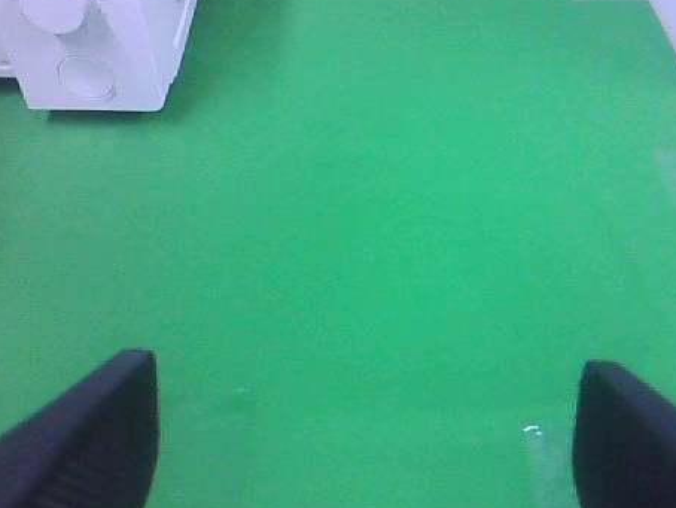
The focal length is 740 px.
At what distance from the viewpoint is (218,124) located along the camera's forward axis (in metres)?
0.521

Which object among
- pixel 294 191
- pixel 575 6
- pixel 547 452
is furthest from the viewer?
pixel 575 6

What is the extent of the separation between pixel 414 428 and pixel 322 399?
50 mm

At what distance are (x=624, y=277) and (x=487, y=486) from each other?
0.510 feet

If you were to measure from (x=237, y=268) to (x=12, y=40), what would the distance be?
197mm

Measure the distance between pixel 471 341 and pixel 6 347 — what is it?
0.250 meters

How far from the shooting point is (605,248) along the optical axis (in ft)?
1.468

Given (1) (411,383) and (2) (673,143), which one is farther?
(2) (673,143)

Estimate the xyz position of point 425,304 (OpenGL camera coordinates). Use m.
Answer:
(0.050, -0.029, -0.426)

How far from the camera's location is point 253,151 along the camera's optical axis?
504mm

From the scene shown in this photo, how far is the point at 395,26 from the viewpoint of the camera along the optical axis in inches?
23.25

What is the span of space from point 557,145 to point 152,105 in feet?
0.907

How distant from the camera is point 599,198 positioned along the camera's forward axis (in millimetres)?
472

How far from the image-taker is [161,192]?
0.482m

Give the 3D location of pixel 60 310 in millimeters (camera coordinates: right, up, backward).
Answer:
(-154, -31, -428)

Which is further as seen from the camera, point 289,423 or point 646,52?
point 646,52

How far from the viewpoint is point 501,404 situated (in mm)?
387

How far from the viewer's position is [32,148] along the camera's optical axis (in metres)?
0.508

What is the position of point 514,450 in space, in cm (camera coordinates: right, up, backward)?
(8.7, -9.7, -37.1)

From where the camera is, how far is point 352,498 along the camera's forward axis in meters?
0.360

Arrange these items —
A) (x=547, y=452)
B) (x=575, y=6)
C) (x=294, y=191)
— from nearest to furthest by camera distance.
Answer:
(x=547, y=452), (x=294, y=191), (x=575, y=6)

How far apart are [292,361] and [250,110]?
0.673 ft

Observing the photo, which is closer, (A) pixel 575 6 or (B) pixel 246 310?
(B) pixel 246 310
